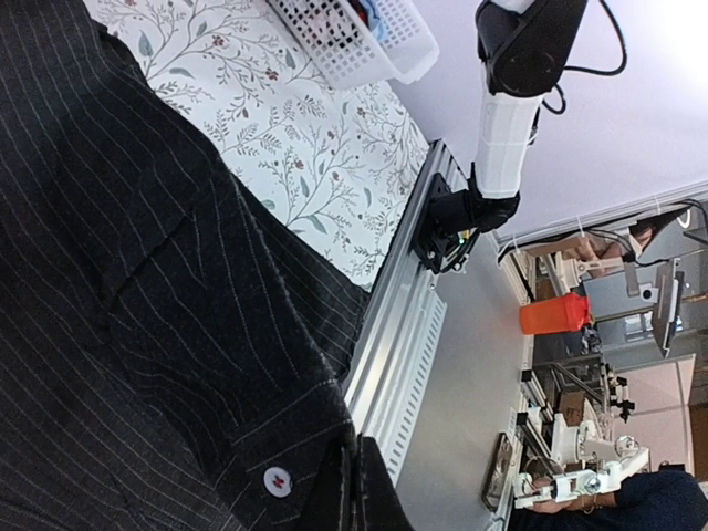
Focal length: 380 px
Report the depth value at point x=89, y=230. (Unit: cm) Tell me briefly.
About 19.4 centimetres.

Compute the norm of the vector from point x=116, y=199 to point x=450, y=138. (Unit: cm) Tell me briefly.
Approximately 65.0 centimetres.

What's the front-to-back distance from point x=260, y=139 to point x=527, y=371, relative to the camera in cm? Tell me briefly.
About 42.7 centimetres further away.

Could you estimate how far point x=450, y=138 is from the camera in cm? Tell me briefly.
It's 71.1 centimetres away.

Nearer to camera: point x=278, y=110, or point x=116, y=199? Tell me briefly.
Point x=116, y=199 is closest.

What is the depth value of point x=356, y=84 in cm? Tell me briefly.
The depth is 44.2 centimetres.

Estimate, in the real 3D scene, the distance from point x=356, y=84 to point x=278, y=110. (Unit: cm) Tell me briefly.
The distance is about 11.9 centimetres.

